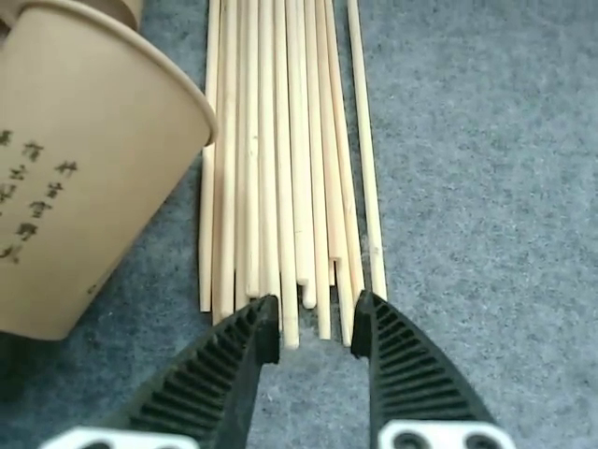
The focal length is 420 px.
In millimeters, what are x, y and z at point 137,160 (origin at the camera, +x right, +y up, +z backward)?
(-55, 21, -135)

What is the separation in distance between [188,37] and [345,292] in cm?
15.0

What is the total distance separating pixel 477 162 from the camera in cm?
21.8

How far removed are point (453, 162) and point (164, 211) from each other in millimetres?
143

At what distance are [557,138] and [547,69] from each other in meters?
0.048

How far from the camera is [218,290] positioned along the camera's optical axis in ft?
0.566

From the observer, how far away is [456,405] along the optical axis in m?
0.089

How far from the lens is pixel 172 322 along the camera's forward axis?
0.551ft

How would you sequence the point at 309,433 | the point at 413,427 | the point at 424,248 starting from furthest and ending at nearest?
the point at 424,248, the point at 309,433, the point at 413,427

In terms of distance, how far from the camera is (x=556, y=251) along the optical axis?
209 millimetres

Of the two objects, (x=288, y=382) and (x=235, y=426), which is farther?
(x=288, y=382)

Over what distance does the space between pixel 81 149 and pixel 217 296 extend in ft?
0.249

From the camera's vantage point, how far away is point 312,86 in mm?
210

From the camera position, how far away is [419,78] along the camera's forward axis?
0.230m

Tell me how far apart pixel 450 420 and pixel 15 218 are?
122 millimetres

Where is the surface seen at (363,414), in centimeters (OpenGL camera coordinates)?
(2.2, -7.6, -16.8)

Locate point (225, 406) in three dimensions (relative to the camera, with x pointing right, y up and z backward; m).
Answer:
(-0.016, -0.036, -0.084)

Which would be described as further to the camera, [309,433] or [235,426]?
[309,433]

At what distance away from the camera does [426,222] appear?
0.202 meters

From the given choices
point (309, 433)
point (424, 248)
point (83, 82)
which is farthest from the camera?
point (424, 248)

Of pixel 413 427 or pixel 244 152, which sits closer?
pixel 413 427

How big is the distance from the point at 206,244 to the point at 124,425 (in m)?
0.104

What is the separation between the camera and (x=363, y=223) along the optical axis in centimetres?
19.4
